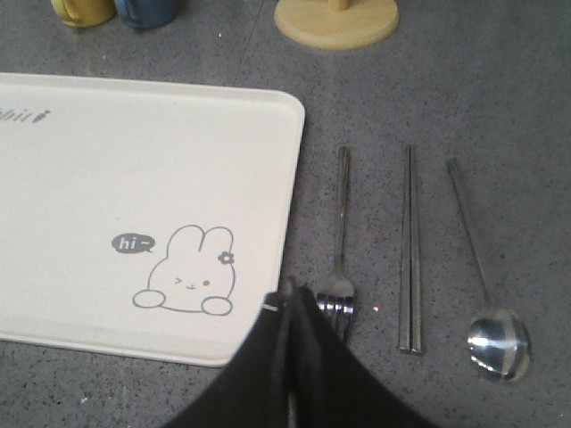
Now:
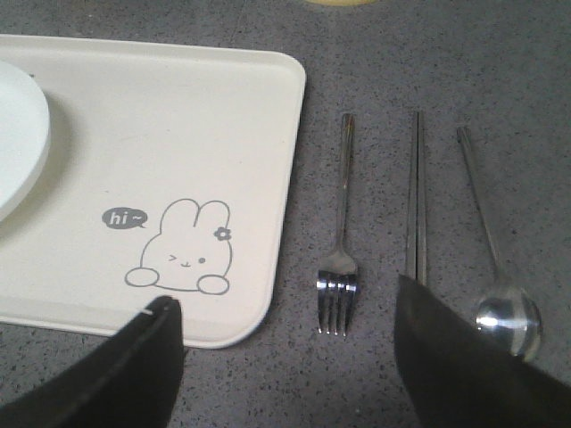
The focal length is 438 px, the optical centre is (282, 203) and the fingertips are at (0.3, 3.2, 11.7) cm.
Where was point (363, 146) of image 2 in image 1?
[359, 177]
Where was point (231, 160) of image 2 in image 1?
[234, 189]
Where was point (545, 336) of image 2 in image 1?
[534, 355]
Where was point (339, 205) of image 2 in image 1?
[336, 231]
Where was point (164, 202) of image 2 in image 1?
[171, 229]
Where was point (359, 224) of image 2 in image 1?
[356, 249]
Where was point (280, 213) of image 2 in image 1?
[281, 239]
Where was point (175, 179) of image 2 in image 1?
[181, 207]
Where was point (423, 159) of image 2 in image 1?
[415, 188]
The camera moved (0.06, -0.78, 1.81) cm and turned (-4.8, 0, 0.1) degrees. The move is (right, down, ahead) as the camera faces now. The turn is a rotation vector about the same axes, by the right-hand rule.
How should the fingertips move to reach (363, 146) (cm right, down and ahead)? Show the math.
Match in image 1: (359, 177)
Lens distortion: small
With the camera's turn undone = (359, 177) rotated by (4.8, 0, -0.1) degrees = (360, 140)
Parallax in y = 140 - 146 = -6 px, too small to triangulate
Depth by eye: about 34.5 cm
Right of the camera = (x - centre x) * depth / focal length = (363 - 282) * 34.5 / 438 = 6.4 cm
Down from the camera = (y - centre y) * depth / focal length = (146 - 203) * 34.5 / 438 = -4.5 cm
Offset = (right, down, depth) - fingertips = (6.4, -4.5, 34.5) - (0.3, 3.2, 11.7) = (6.1, -7.7, 22.8) cm
Would the fingertips close on that exact spot? no
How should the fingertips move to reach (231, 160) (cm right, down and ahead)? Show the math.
Match in image 1: (234, 189)
Lens distortion: small
With the camera's turn undone = (234, 189) rotated by (4.8, 0, -0.1) degrees = (234, 152)
Parallax in y = 152 - 160 = -8 px, too small to triangulate
Depth by eye: about 33.8 cm
Right of the camera = (x - centre x) * depth / focal length = (231 - 282) * 33.8 / 438 = -3.9 cm
Down from the camera = (y - centre y) * depth / focal length = (160 - 203) * 33.8 / 438 = -3.3 cm
Offset = (right, down, depth) - fingertips = (-3.9, -3.3, 33.8) - (0.3, 3.2, 11.7) = (-4.2, -6.5, 22.1) cm
Would the fingertips close on that exact spot? no
